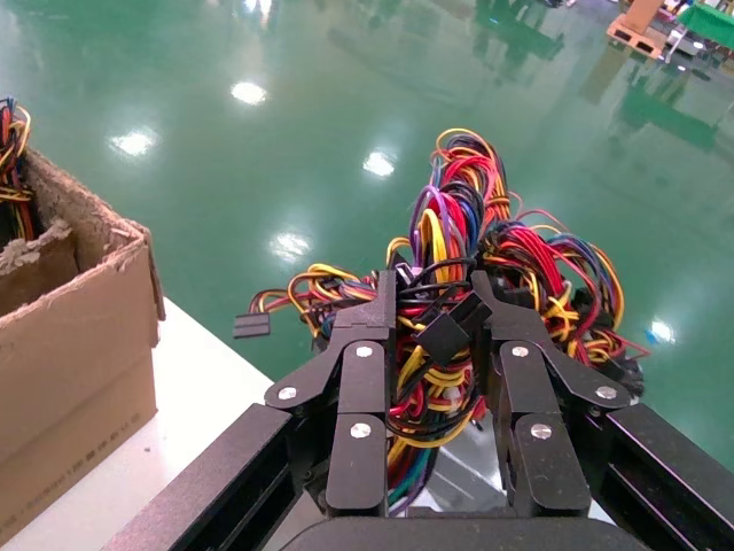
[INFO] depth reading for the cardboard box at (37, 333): 0.3 m
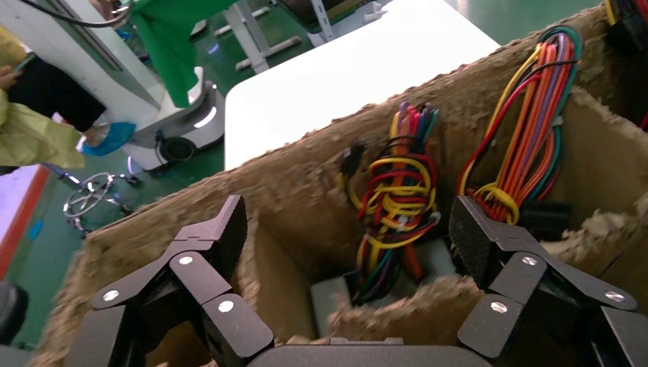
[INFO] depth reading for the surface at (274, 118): 0.7 m
